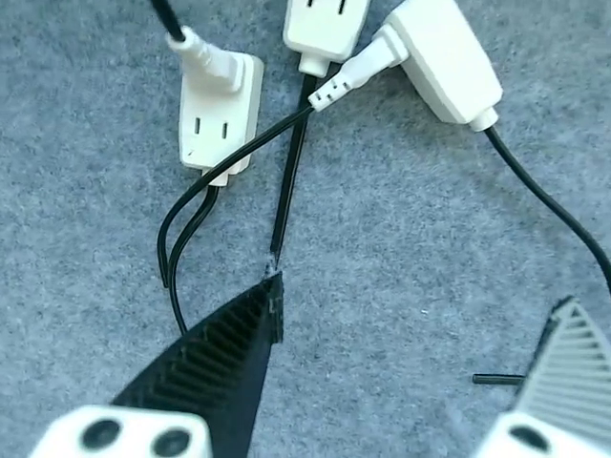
Q: Point (418, 241) — depth (cm)? A rough figure will do.
A: 19 cm
Q: What's the distance between point (450, 239) and point (18, 137) (cm)? A rough figure will do.
A: 21 cm
Q: Hey, which is nearer the camera, point (533, 28) or point (398, 327)?
A: point (533, 28)
Q: What's the range from the camera to point (450, 239) (cm)? A rough figure will do.
A: 19 cm
Q: Say how far point (89, 290) is from point (418, 241). Answer in cm. A rough figure will do.
A: 17 cm
Q: In this photo, does point (18, 137) lie less than 30 cm from the point the shot was taken from?
A: yes
Q: Quick one: depth of point (363, 226) (cm)? A rough figure will do.
A: 19 cm
